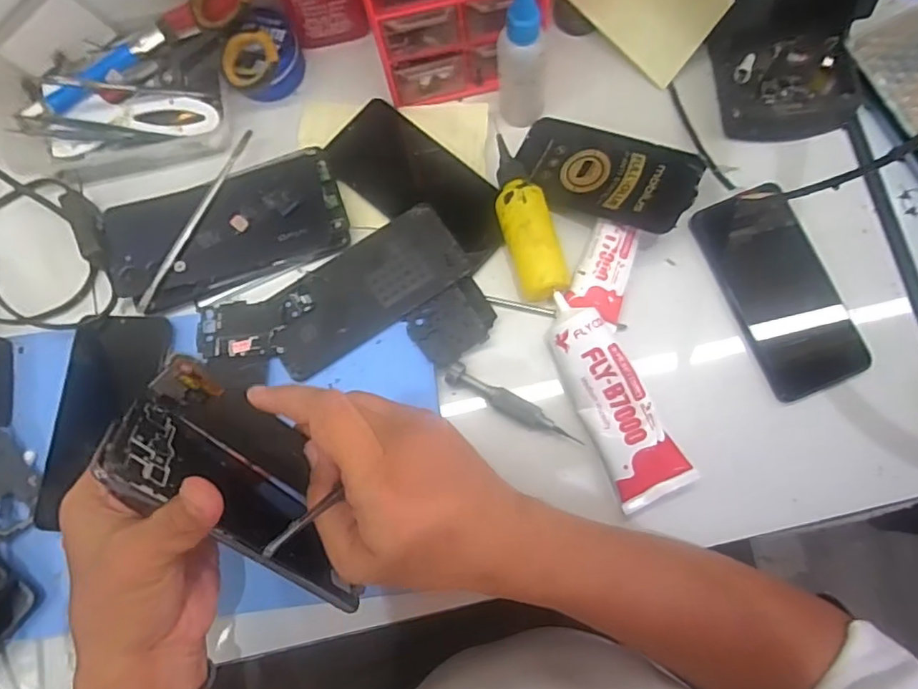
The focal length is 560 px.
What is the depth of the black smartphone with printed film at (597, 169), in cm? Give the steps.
Endpoints: (514, 154), (696, 199)
Real size ≈ 14.1 cm
Size in the image = √((696 - 514)² + (199 - 154)²) = 187 px
Distance = focal length × real size / size in the image = 560 × 14.1 / 187 = 42.2 cm
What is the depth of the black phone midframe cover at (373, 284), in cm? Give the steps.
Endpoints: (277, 350), (455, 240)
Real size ≈ 15.8 cm
Size in the image = √((455 - 277)² + (350 - 240)²) = 209 px
Distance = focal length × real size / size in the image = 560 × 15.8 / 209 = 42.3 cm
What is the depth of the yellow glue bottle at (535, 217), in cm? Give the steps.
Endpoints: (498, 133), (550, 300)
Real size ≈ 12.9 cm
Size in the image = √((550 - 498)² + (300 - 133)²) = 175 px
Distance = focal length × real size / size in the image = 560 × 12.9 / 175 = 41.3 cm
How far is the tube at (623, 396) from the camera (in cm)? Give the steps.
Endpoints: (558, 293), (663, 496)
Real size ≈ 16.2 cm
Size in the image = √((663 - 558)² + (496 - 293)²) = 229 px
Distance = focal length × real size / size in the image = 560 × 16.2 / 229 = 39.6 cm
